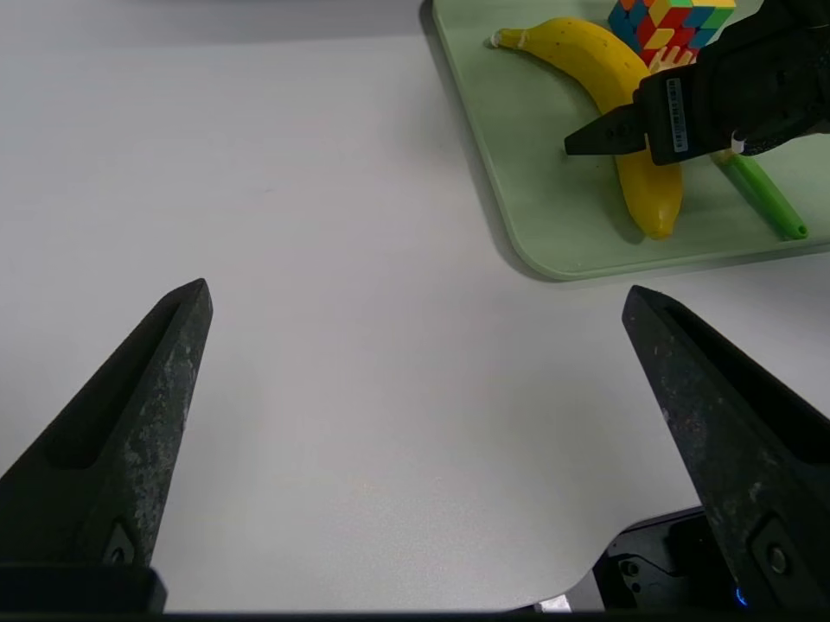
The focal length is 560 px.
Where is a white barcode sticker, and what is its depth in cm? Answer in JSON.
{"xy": [675, 104], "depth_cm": 31.1}
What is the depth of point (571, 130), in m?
0.402
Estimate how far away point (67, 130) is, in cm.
34.9
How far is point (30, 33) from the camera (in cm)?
37.5
